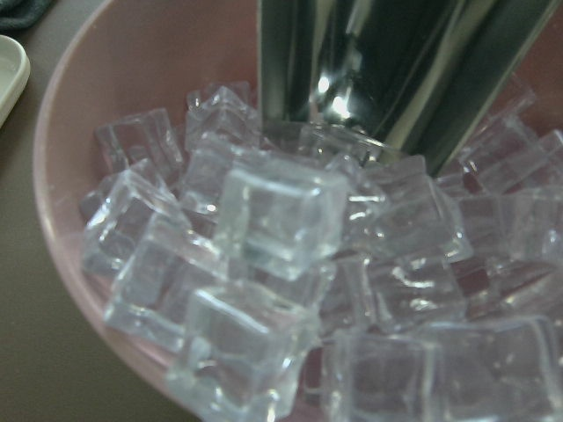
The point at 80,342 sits 19.0 centimetres from the camera.
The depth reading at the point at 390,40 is 11.3 centimetres.
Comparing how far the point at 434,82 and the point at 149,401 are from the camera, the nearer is the point at 434,82.
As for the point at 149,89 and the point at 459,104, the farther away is the point at 149,89.
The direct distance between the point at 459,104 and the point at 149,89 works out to 11.9 centimetres.
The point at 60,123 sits 13.2 centimetres from the camera.
